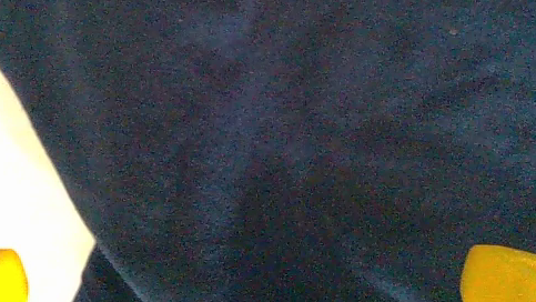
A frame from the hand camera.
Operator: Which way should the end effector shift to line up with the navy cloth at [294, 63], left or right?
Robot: right
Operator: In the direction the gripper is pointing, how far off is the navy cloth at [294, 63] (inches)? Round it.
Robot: 3
